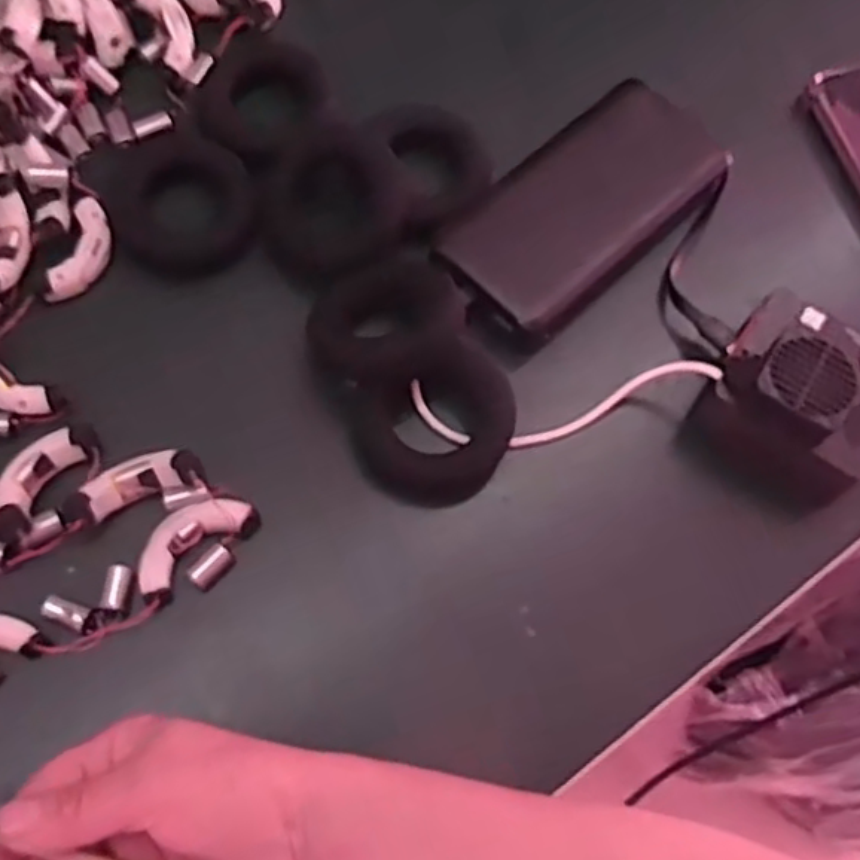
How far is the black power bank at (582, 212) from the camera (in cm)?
44.2
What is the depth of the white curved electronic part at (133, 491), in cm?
38.8
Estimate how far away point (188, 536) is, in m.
0.377
